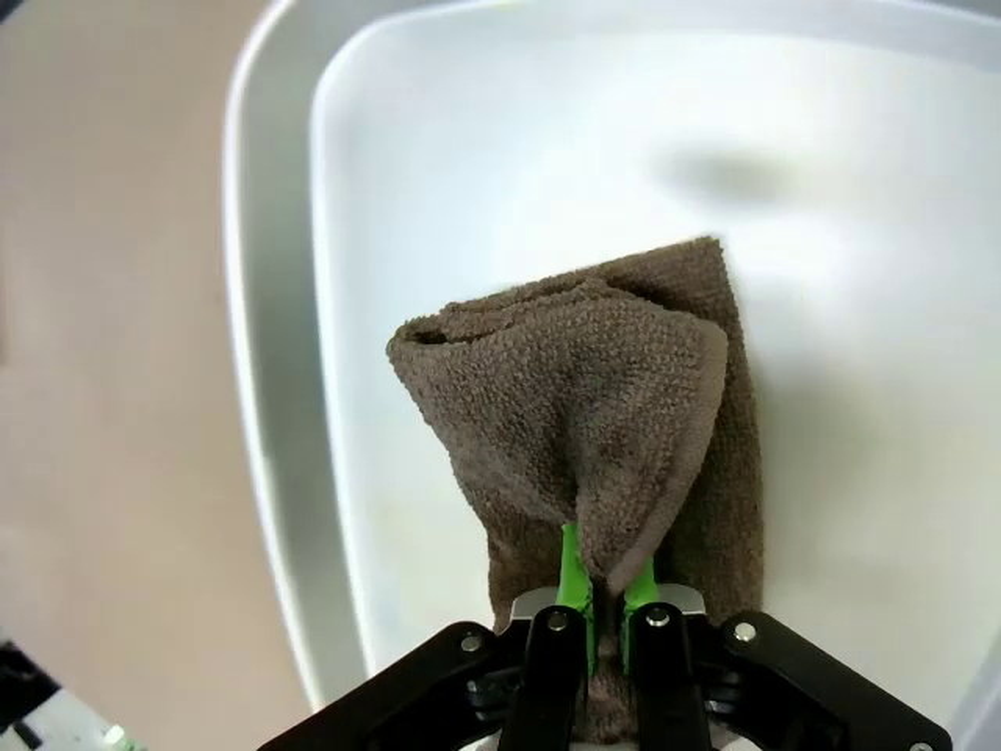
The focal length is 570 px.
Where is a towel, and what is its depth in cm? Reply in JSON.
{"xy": [593, 423], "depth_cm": 12.3}
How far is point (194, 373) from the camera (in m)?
0.205
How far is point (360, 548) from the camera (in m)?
0.198
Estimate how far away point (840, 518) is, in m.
0.140
